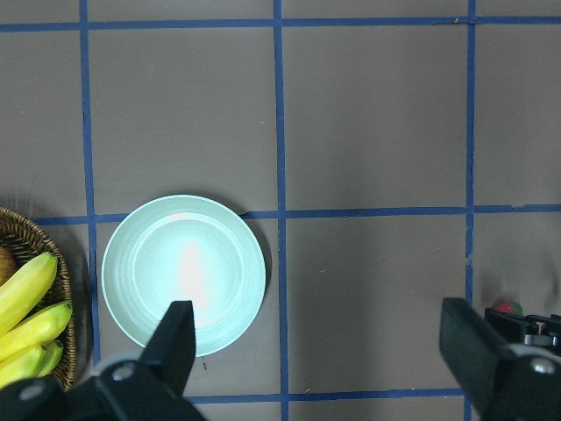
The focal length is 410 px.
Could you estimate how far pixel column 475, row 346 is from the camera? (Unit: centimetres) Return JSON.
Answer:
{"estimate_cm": 11.8}
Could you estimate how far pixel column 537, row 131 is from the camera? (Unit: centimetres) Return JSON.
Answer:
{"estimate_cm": 51.7}
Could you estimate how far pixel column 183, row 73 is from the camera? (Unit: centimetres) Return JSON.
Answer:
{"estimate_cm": 50.5}
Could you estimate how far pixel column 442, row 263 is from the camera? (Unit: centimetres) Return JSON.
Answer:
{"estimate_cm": 52.3}
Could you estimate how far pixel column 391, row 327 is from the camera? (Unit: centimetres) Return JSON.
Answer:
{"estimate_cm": 52.5}
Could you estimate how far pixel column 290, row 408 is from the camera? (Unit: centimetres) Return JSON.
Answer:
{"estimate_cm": 52.9}
